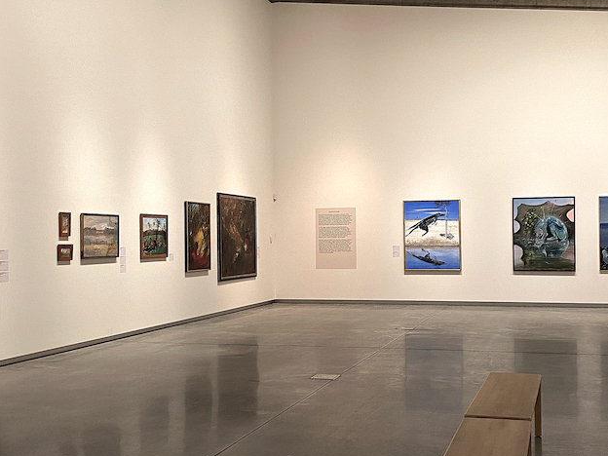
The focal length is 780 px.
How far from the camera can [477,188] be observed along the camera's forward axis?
72.0 ft

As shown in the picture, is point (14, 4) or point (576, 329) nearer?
point (14, 4)

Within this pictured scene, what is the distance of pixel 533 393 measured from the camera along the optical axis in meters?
6.49

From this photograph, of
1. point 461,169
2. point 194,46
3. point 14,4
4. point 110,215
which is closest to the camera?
point 14,4

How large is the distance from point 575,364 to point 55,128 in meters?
9.41

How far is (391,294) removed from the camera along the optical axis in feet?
74.2

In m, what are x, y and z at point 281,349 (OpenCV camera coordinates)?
(-0.40, 2.12, 13.70)

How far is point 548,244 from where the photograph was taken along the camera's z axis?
2126cm

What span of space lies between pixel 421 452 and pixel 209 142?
13.7 metres

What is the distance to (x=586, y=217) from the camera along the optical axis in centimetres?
2108

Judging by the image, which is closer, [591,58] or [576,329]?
[576,329]

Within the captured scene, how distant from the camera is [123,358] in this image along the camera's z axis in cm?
1289

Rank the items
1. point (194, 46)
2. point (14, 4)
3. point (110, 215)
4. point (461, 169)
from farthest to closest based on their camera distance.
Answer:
point (461, 169)
point (194, 46)
point (110, 215)
point (14, 4)

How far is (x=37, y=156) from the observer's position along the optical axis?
1325 cm

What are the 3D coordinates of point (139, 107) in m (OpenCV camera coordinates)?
(-3.37, -2.48, 16.38)

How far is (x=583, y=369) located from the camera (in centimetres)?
1120

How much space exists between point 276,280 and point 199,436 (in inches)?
631

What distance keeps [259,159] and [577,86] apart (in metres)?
9.11

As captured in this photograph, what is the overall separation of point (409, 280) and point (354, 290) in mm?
1696

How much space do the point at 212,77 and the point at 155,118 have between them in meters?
3.22

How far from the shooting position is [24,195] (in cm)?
1291

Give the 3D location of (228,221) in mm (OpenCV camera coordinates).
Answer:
(-1945, -159, 20397)

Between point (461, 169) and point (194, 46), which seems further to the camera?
point (461, 169)
